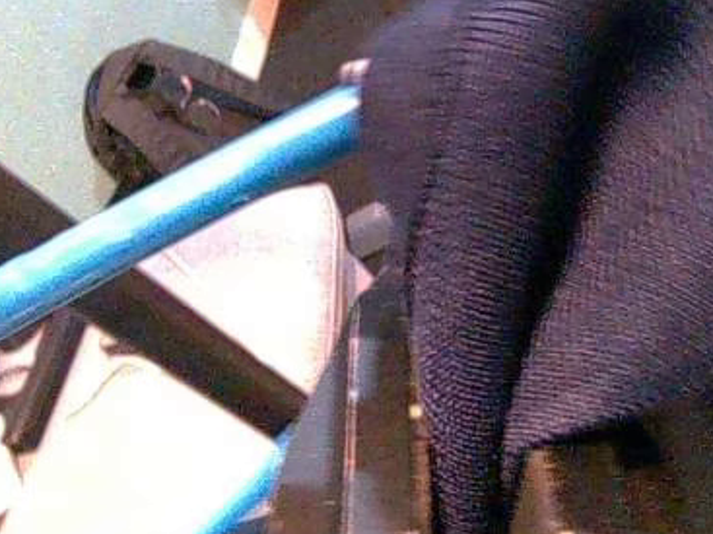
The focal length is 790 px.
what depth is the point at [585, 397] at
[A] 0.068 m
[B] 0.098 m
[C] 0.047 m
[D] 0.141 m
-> [A]
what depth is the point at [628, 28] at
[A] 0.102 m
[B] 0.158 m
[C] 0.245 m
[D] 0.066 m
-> [D]
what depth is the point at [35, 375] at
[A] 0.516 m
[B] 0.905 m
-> [B]
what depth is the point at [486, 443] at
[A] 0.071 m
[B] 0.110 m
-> [A]
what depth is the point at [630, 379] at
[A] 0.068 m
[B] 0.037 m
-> [A]
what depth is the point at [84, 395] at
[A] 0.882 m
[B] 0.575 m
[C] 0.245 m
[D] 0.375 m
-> [A]
